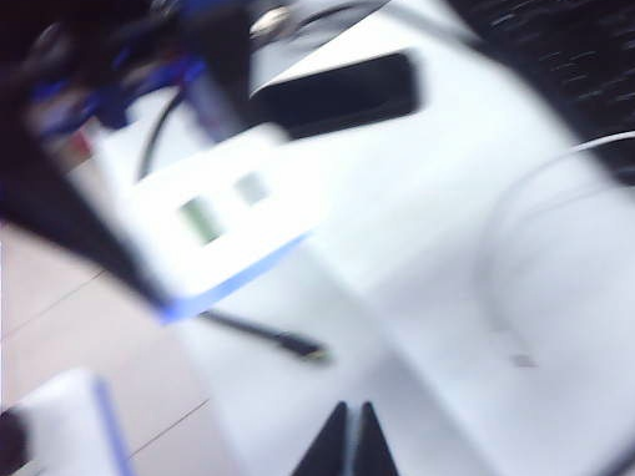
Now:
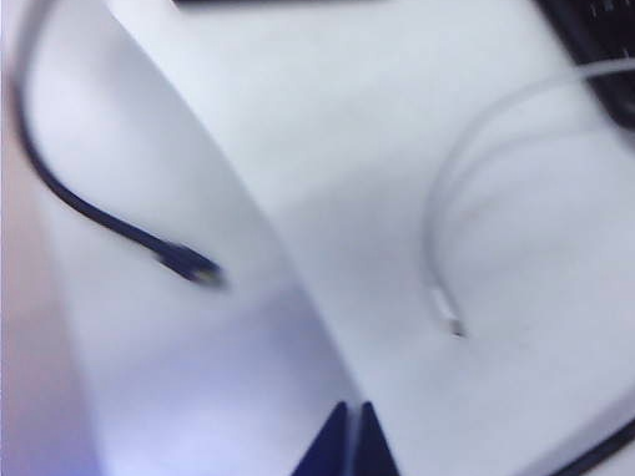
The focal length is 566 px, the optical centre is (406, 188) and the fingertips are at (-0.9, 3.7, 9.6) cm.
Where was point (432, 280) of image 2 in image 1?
[499, 326]
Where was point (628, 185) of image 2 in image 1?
out of view
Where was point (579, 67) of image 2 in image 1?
[580, 144]
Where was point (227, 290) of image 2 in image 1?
[336, 365]
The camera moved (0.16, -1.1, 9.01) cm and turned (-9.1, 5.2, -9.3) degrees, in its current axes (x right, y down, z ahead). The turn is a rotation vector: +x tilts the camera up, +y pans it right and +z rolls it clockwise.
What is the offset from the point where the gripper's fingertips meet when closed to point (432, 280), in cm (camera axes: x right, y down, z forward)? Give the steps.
In image 1: (499, 326)
Lens distortion: small
With the camera's turn undone = (499, 326) rotated by (9.1, -5.2, 9.3) degrees = (430, 242)
Parallax in y = 242 - 280 = -38 px
Pixels from centre = 242 - 188 = 54 px
Depth = (focal length * move down - pixels from centre * move ahead) / parallax = (566 * (-1.1) - 54 * 9.01) / (-38) = (-622.6 - 486.54) / (-38) = -1109.14 / (-38) = 29.2 cm
Right of the camera = (x - centre x) * depth / focal length = (432 - 406) * 29.2 / 566 = 1.3 cm
Down from the camera = (y - centre y) * depth / focal length = (280 - 188) * 29.2 / 566 = 4.7 cm
Offset = (right, down, depth) - fingertips = (1.3, 4.7, 29.2) - (-0.9, 3.7, 9.6) = (2.2, 1.0, 19.6) cm
Between the fingers? no
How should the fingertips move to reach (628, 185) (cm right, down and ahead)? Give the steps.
In image 1: out of view, so can't triangulate
Depth by eye ~ 30.2 cm
Right of the camera = (x - centre x) * depth / focal length = (628 - 406) * 30.2 / 566 = 11.8 cm
Down from the camera = (y - centre y) * depth / focal length = (185 - 188) * 30.2 / 566 = -0.2 cm
Offset = (right, down, depth) - fingertips = (11.8, -0.2, 30.2) - (-0.9, 3.7, 9.6) = (12.7, -3.9, 20.6) cm
Between the fingers? no
